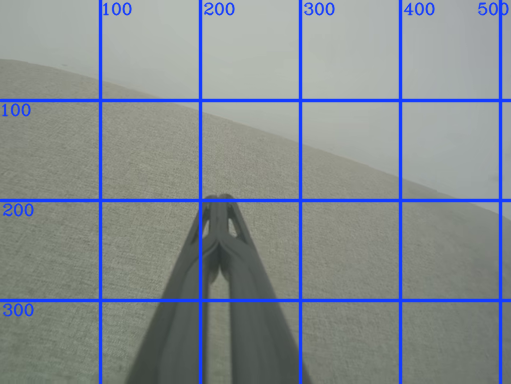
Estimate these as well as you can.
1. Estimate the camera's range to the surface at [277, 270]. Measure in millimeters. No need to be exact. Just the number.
219
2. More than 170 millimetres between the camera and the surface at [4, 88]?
yes
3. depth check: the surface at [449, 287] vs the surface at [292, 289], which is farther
surface at [449, 287]
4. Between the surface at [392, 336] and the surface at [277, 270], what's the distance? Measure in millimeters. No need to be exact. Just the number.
105
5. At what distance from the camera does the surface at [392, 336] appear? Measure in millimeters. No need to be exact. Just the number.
219
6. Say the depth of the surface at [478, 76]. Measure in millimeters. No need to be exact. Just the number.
567
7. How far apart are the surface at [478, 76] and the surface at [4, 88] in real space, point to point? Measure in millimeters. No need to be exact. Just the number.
833
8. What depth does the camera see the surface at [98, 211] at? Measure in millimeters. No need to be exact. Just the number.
193
